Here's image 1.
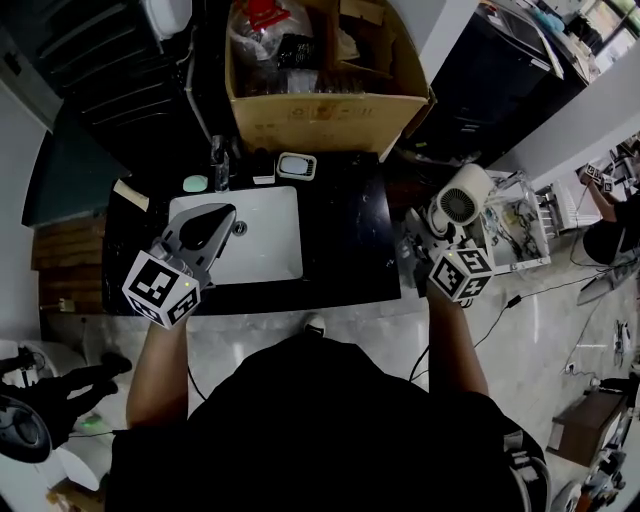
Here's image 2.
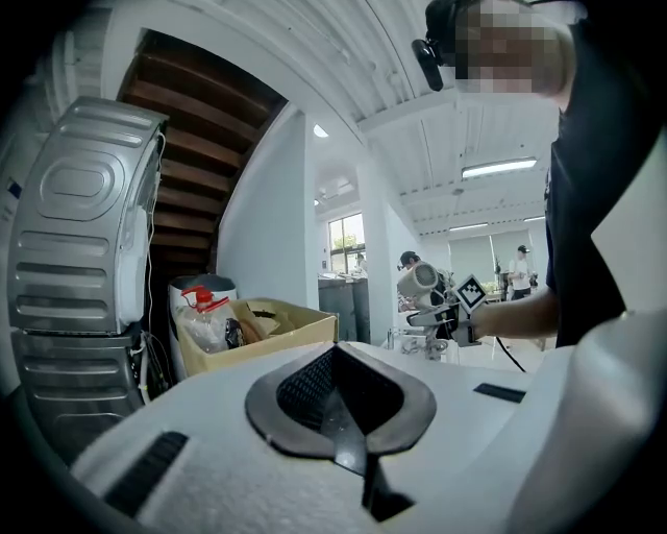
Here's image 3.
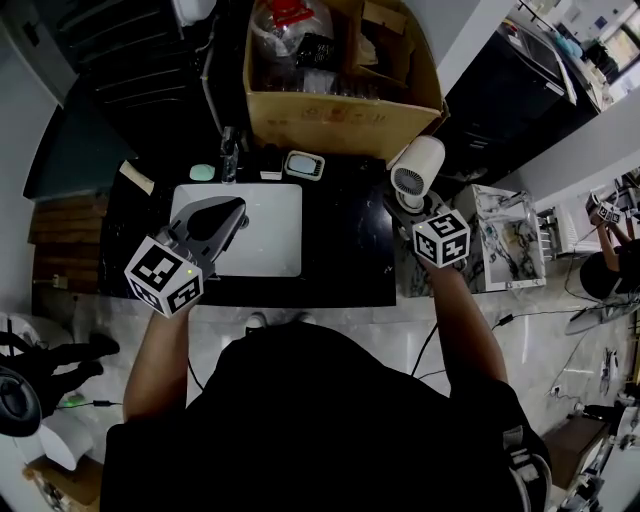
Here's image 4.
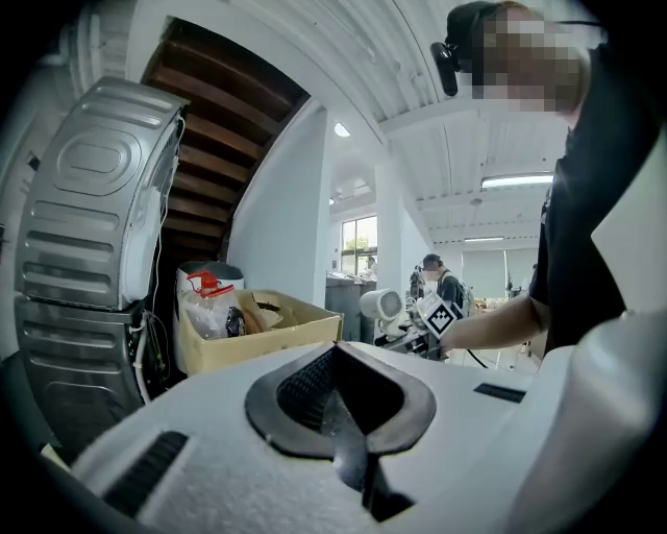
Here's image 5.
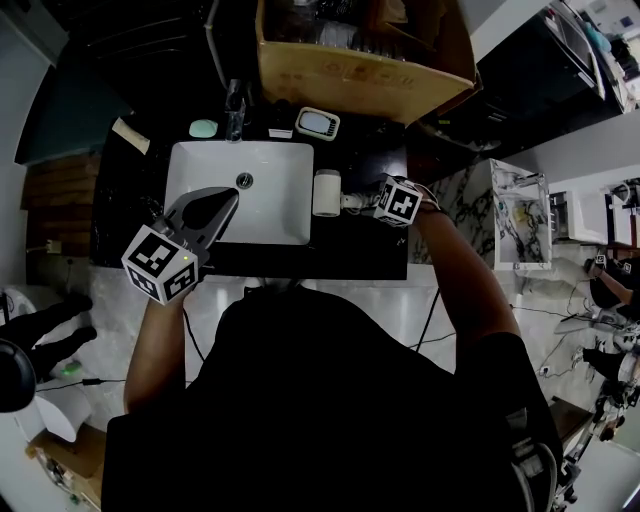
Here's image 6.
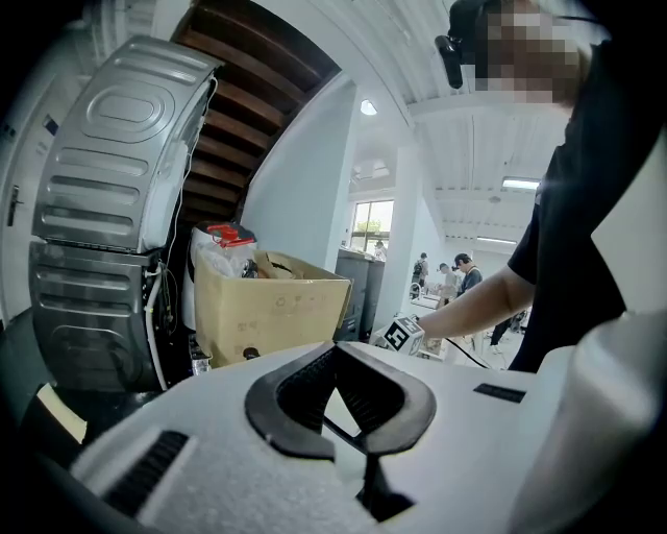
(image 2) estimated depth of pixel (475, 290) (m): 0.28
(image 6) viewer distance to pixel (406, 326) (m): 0.32
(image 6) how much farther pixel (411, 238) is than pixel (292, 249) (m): 0.26
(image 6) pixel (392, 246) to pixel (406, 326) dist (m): 1.27
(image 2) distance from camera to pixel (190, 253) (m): 1.67
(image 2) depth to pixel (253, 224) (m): 1.30
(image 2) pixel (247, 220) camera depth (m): 1.39
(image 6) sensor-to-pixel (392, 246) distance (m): 1.48
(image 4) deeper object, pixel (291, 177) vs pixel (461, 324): pixel (291, 177)
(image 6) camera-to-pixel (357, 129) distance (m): 0.93
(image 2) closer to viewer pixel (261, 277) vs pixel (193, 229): pixel (261, 277)
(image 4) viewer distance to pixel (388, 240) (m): 1.47
